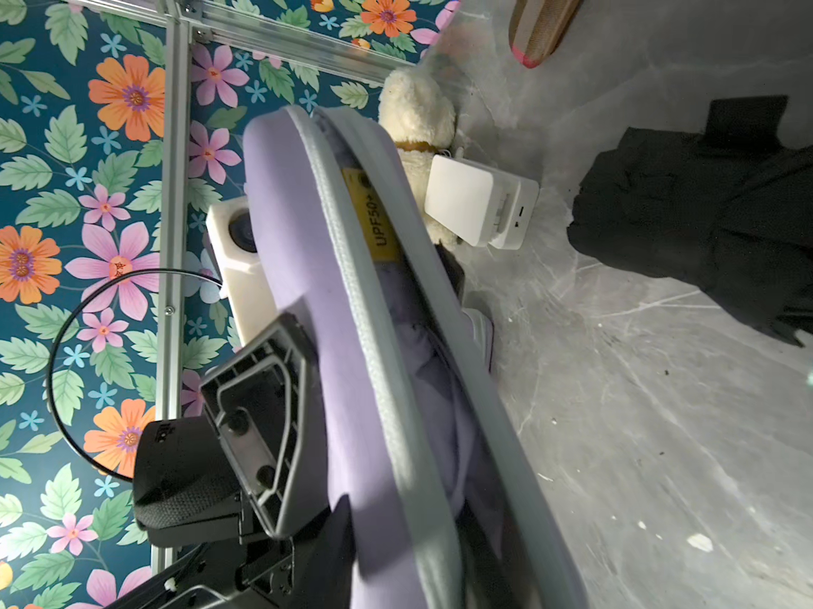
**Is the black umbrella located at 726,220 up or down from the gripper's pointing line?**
The gripper should go up.

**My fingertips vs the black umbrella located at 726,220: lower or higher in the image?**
The fingertips are lower in the image.

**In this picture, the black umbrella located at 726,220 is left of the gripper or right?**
Right.

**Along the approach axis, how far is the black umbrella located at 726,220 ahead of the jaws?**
Roughly 10 cm ahead of the tips.

